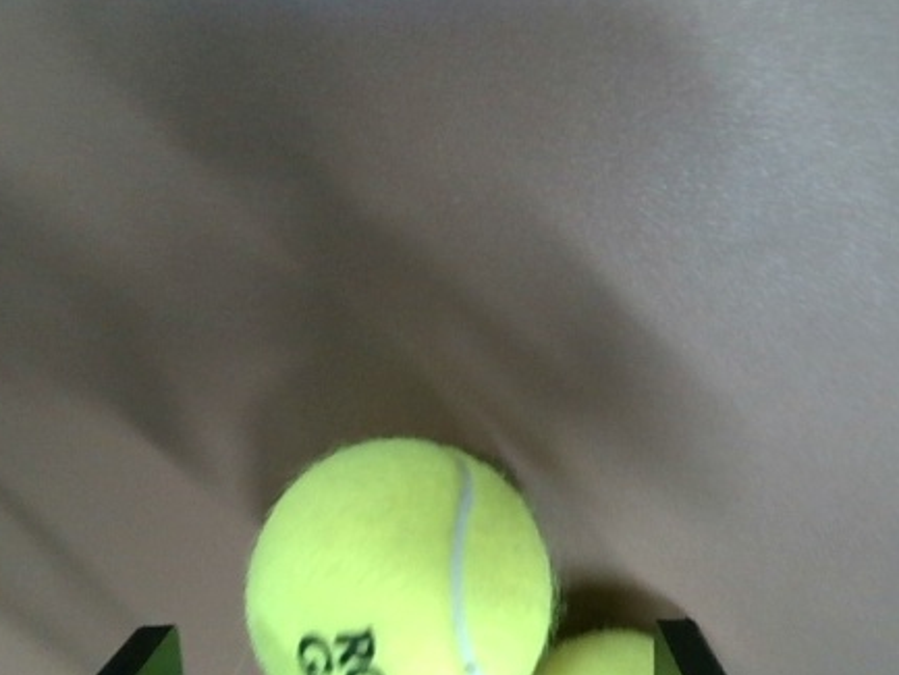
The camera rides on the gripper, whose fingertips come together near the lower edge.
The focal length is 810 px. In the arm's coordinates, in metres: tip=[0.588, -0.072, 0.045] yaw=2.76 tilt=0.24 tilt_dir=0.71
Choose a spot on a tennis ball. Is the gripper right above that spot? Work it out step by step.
Tennis ball: at (403, 597)
Where the gripper would land: (419, 651)
Gap right in the image ≈ 0.000 m
Gap up in the image ≈ 0.022 m
Image right, in the arm's axes = (cos(yaw), sin(yaw)) = (cos(2.76), sin(2.76)) = (-0.928, 0.372)
Image up, in the arm's axes = (-sin(yaw), cos(yaw)) = (-0.372, -0.928)
Move = gap right × image right + gap up × image up = 0.000 × (-0.928, 0.372) + 0.022 × (-0.372, -0.928) = (-0.008, -0.020) m
New position = tip + move = (0.588, -0.072) + (-0.008, -0.020) = (0.580, -0.092) m
Length of the move = √((-0.008)² + (-0.020)²) = 0.022 m
Lined up (within 0.02 m)? 0.022 ≥ 0.02, so no
